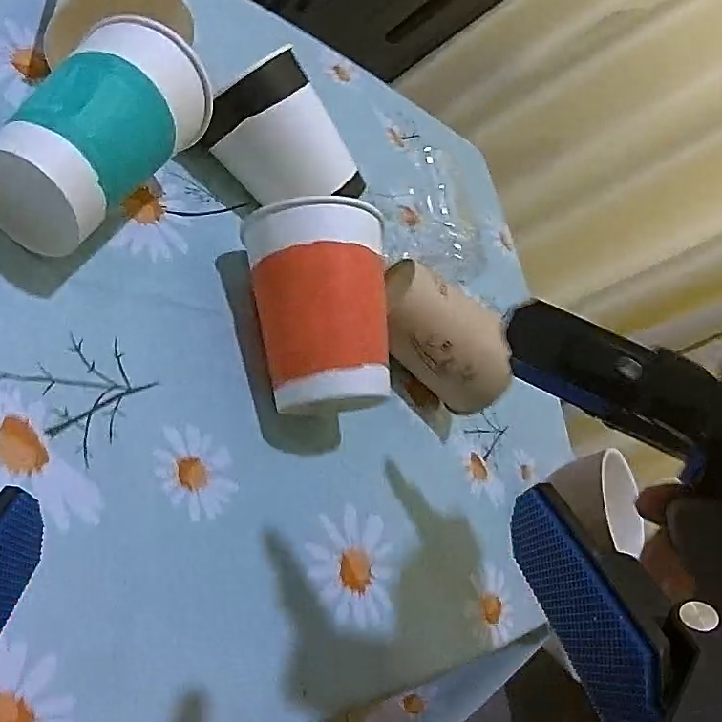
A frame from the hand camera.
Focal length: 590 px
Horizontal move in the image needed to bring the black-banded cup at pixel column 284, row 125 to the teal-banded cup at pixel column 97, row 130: left.
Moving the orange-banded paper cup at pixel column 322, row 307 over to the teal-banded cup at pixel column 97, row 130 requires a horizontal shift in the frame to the left.
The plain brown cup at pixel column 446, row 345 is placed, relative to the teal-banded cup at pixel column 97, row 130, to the right in this shot.
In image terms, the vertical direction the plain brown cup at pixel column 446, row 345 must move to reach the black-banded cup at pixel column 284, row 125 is up.
